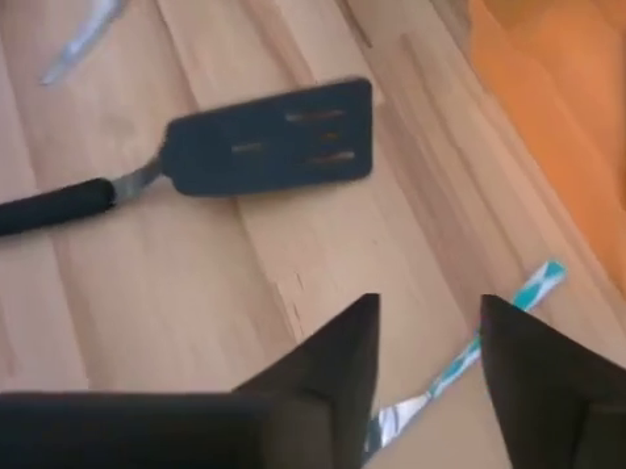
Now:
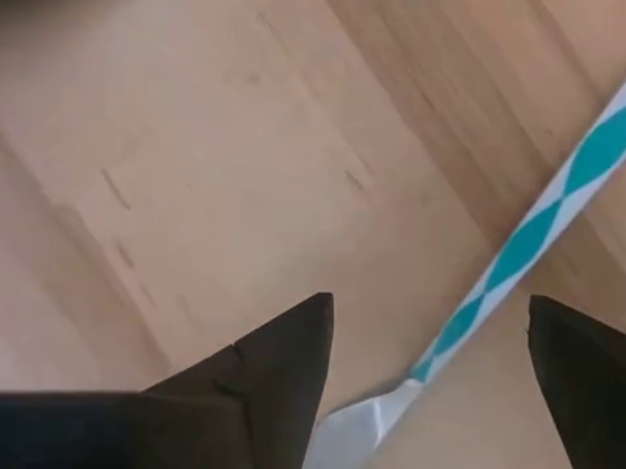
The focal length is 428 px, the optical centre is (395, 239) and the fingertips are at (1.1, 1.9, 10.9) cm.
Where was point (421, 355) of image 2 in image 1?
[434, 380]
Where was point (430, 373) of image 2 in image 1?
[437, 390]
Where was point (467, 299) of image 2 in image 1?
[460, 355]
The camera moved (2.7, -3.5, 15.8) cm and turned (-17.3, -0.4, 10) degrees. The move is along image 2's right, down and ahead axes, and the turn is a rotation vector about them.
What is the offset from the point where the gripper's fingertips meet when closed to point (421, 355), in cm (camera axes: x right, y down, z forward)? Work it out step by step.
In image 1: (434, 380)
Lens distortion: small
Corrected for the turn = (434, 380) rotated by (17.3, 0.4, -10) degrees = (447, 238)
Disparity in y = 238 - 355 = -117 px
Pixels from centre = 238 - 239 = -1 px
Depth = (focal length · move down - pixels from centre · move ahead) / disparity = (428 · (-3.5) - (-1) · 15.8) / (-117) = (-1498 - (-15.8)) / (-117) = -1482.2 / (-117) = 12.7 cm
Right of the camera = (x - centre x) · depth / focal length = (421 - 395) · 12.7 / 428 = 0.8 cm
Down from the camera = (y - centre y) · depth / focal length = (355 - 239) · 12.7 / 428 = 3.4 cm
Offset = (right, down, depth) - fingertips = (0.8, 3.4, 12.7) - (1.1, 1.9, 10.9) = (-0.3, 1.5, 1.8) cm
Between the fingers? no
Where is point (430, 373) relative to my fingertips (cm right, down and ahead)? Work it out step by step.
In image 1: (437, 390)
Lens distortion: small
Corrected for the turn = (437, 390) rotated by (17.3, 0.4, -10) degrees = (451, 246)
Disparity in y = 246 - 373 = -127 px
Pixels from centre = 246 - 239 = 7 px
Depth = (focal length · move down - pixels from centre · move ahead) / disparity = (428 · (-3.5) - 7 · 15.8) / (-127) = (-1498 - 110.6) / (-127) = -1608.6 / (-127) = 12.7 cm
Right of the camera = (x - centre x) · depth / focal length = (430 - 395) · 12.7 / 428 = 1.0 cm
Down from the camera = (y - centre y) · depth / focal length = (373 - 239) · 12.7 / 428 = 4.0 cm
Offset = (right, down, depth) - fingertips = (1.0, 4.0, 12.7) - (1.1, 1.9, 10.9) = (-0.1, 2.1, 1.8) cm
Between the fingers? no
